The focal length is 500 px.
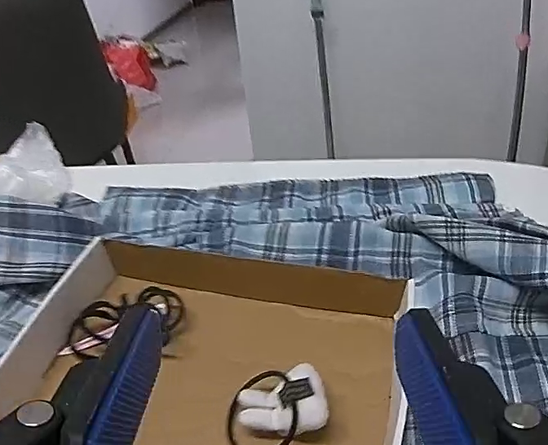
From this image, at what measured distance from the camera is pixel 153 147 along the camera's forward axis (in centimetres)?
217.6

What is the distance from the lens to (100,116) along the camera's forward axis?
1.195 meters

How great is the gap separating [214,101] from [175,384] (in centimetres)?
227.3

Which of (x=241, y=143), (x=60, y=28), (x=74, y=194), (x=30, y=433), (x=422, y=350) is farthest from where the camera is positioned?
(x=241, y=143)

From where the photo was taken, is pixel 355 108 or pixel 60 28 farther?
pixel 355 108

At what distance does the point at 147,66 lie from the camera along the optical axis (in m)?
2.532

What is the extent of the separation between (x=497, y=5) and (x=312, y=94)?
60.8 centimetres

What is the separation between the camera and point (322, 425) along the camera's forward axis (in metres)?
0.258

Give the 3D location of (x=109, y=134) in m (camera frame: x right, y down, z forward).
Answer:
(-0.433, -0.229, 1.256)

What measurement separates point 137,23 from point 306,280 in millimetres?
3312

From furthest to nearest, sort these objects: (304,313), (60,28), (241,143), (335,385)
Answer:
1. (241,143)
2. (60,28)
3. (304,313)
4. (335,385)

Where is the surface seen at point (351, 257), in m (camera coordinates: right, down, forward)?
(0.061, 0.029, 0.396)

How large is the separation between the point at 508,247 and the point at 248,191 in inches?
9.78

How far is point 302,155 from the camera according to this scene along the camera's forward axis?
160.5 centimetres

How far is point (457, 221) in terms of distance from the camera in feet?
1.206

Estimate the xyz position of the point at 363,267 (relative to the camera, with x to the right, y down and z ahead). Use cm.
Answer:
(7.0, 3.6, 38.9)

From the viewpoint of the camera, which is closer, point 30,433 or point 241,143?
point 30,433

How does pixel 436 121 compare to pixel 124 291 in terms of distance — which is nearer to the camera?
pixel 124 291

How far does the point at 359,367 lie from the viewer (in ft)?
1.032

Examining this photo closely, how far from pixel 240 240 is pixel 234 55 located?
9.067 ft

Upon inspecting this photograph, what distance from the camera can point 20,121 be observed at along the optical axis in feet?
3.434

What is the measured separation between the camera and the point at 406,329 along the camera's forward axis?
11.2cm

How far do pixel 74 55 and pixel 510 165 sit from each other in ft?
3.167
